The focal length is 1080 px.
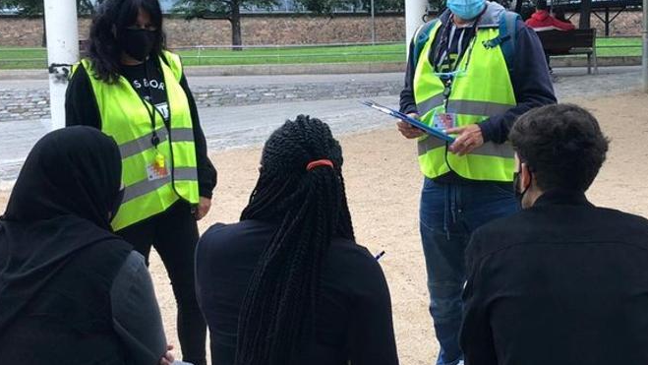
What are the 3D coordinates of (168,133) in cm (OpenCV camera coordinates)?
(-63, -20, 444)

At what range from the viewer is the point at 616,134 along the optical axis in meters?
12.5

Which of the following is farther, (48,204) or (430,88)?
(430,88)

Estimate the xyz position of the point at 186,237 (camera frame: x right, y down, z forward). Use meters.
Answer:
(-0.57, 0.23, 4.50)

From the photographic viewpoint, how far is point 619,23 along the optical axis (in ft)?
132

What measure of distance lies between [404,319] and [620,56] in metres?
19.4

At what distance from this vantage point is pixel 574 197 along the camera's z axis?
2719mm

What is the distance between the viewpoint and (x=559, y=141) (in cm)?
276

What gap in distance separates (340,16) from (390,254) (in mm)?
33374

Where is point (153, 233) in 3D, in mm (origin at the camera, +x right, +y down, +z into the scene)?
(-691, 207, 4446)

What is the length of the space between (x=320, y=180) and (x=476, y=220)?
1.52m

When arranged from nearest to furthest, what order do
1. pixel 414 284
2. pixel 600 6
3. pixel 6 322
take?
pixel 6 322 < pixel 414 284 < pixel 600 6

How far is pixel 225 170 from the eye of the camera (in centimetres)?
1100

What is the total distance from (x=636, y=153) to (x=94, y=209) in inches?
359

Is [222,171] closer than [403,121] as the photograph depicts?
No

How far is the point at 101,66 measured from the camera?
14.1 ft

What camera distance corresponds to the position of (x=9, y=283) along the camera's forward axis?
2.78 meters

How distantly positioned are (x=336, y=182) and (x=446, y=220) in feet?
4.82

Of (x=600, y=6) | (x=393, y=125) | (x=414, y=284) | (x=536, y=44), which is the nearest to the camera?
(x=536, y=44)

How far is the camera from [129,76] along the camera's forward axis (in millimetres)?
4412

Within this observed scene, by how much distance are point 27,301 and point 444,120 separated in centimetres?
201

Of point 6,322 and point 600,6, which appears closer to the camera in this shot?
point 6,322

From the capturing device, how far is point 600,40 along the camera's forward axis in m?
31.4
